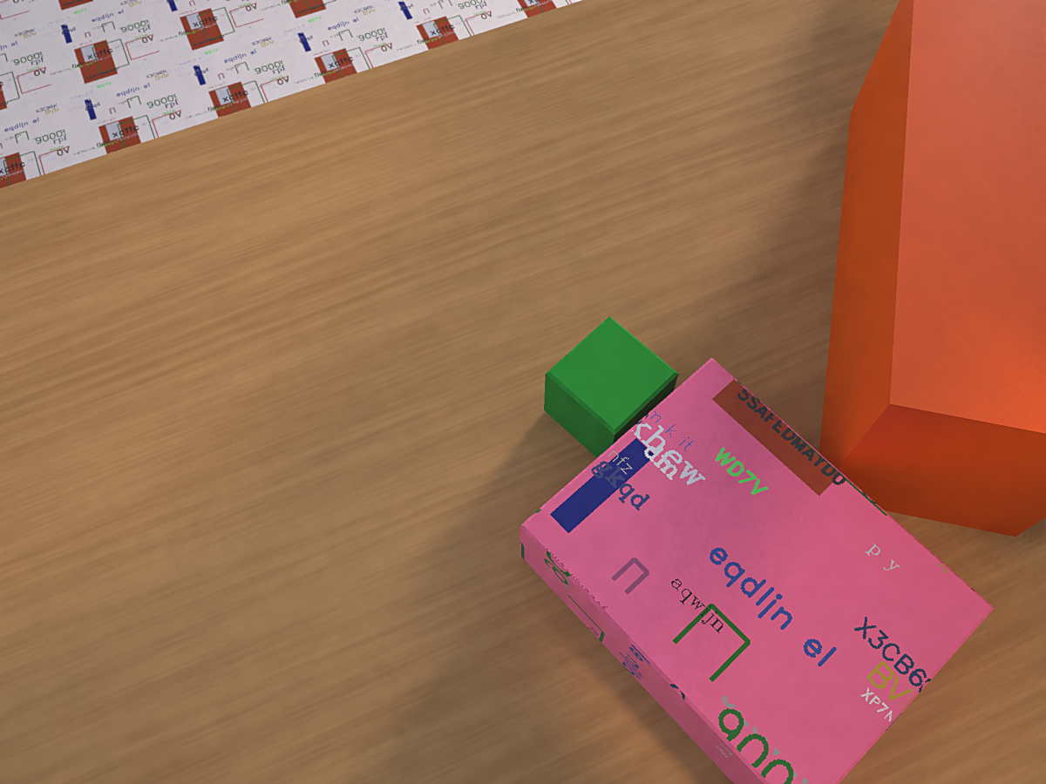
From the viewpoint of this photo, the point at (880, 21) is 14.1 inches away.
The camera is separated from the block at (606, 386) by 10.4 inches.
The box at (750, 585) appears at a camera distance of 9.4 inches.
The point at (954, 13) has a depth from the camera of 10.7 inches.
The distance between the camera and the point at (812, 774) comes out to 8.6 inches.
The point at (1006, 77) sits 10.3 inches from the camera.
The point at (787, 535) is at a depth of 9.6 inches.
